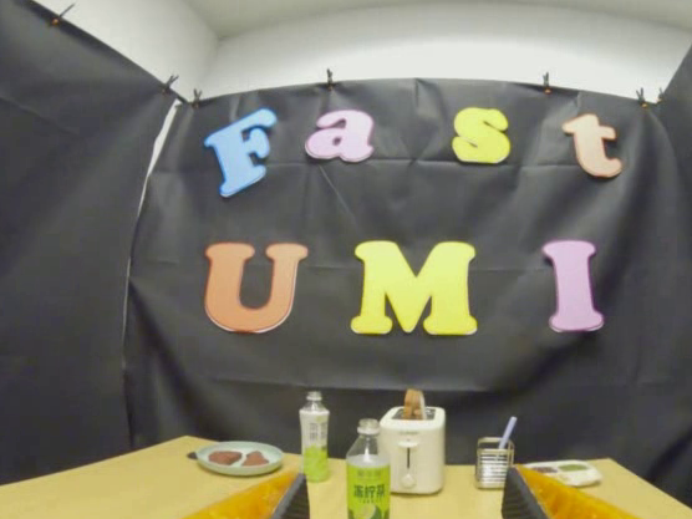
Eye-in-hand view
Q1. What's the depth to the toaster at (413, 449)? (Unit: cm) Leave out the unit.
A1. 64.0

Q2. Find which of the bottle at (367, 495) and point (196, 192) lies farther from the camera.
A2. point (196, 192)

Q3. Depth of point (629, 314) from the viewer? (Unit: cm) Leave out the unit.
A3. 85.7

